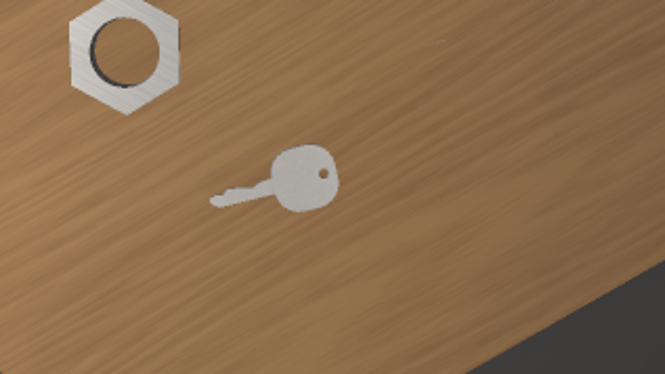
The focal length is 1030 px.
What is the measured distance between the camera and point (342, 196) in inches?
15.70

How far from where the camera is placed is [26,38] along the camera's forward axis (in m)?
0.373

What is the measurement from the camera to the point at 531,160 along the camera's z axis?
407 millimetres

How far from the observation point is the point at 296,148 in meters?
0.390

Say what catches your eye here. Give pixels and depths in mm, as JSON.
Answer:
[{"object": "key", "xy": [290, 181], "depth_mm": 392}, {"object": "nut", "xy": [89, 59], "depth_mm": 358}]

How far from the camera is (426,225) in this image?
0.405 m

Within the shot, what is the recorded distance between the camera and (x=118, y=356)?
397 mm

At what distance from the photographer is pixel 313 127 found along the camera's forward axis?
393 mm
